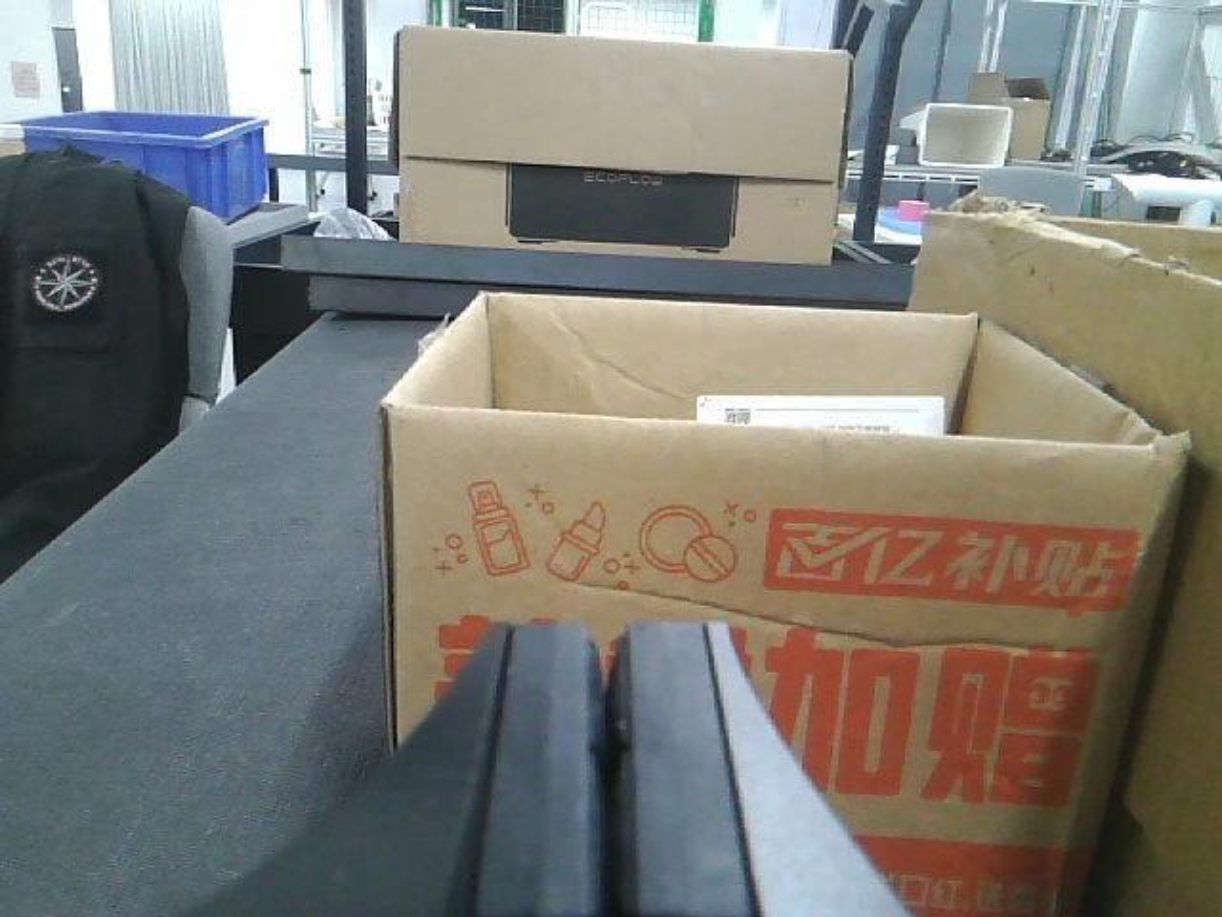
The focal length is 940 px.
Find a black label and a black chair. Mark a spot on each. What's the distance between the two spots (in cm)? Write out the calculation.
Black label: pixel (623, 211), depth ≈ 101.3 cm
Black chair: pixel (86, 325), depth ≈ 108.8 cm
Gap across the image ≈ 62.3 cm
Depth gap = 108.8 - 101.3 = 7.5 cm
Distance = √(gap across the image² + depth gap²) = √(62.3² + 7.5²) = 62.7 cm
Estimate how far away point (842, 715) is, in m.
0.255
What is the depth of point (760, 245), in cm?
105.5
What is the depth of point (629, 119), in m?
0.988
